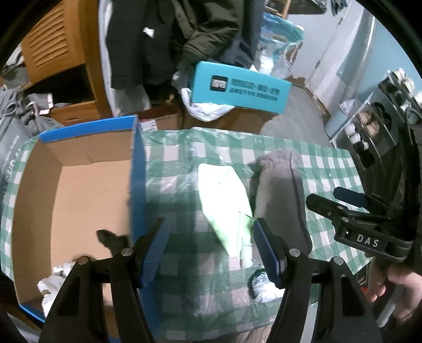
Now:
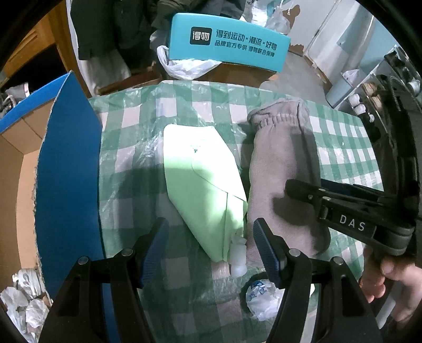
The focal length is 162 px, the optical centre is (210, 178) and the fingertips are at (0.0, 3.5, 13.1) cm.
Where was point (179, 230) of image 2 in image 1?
[209, 234]
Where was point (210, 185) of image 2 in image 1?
[228, 206]
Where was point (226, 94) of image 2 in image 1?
[239, 141]
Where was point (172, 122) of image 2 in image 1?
[203, 161]
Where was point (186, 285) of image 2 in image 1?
[211, 273]
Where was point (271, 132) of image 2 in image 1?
[271, 172]
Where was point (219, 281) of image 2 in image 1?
[233, 272]
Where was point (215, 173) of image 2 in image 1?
[232, 198]
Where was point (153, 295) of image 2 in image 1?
[187, 281]
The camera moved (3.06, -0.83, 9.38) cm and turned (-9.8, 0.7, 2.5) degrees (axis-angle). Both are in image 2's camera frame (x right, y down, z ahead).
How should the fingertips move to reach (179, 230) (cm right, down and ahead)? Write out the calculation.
Same point in image 1: (209, 234)
Lens distortion: small
Without the rotation = (209, 234) rotated by (9.8, -0.7, -2.5) degrees = (209, 204)
Parallax in x = 209 − 179 = 30 px
Pixels from centre = 209 − 210 = -1 px
Depth = (focal length × move right − pixels from centre × move ahead) / parallax = (162 × 3.06 − (-1) × 9.38) / 30 = (495.72 − (-9.38)) / 30 = 505.1 / 30 = 16.8 cm
Right of the camera ≈ -3.3 cm
Down from the camera ≈ 5.7 cm
From the fingertips = (right, down, depth) − fingertips = (-3.3, 5.7, 16.8) − (0.0, 3.5, 13.1) = (-3.3, 2.2, 3.7) cm
Is that point where the fingertips would close? no
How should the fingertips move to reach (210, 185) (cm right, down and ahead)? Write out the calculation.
Same point in image 1: (228, 206)
Lens distortion: too large to triangulate
Depth by eye ≈ 19.2 cm
Right of the camera = (x − centre x) × depth / focal length = (210 − 210) × 19.2 / 162 = 0.0 cm
Down from the camera = (y − centre y) × depth / focal length = (185 − 178) × 19.2 / 162 = 0.8 cm
From the fingertips = (right, down, depth) − fingertips = (0.0, 0.8, 19.2) − (0.0, 3.5, 13.1) = (0.0, -2.7, 6.1) cm
Is that point where the fingertips would close? no
